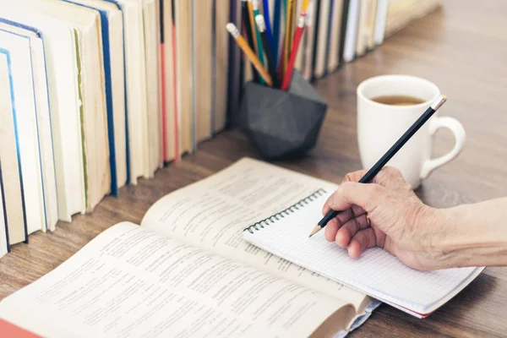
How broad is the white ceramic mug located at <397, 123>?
Approximately 11.5 cm
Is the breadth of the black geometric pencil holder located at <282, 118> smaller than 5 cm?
No
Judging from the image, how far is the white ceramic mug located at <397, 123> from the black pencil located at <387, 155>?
Approximately 8.1 cm
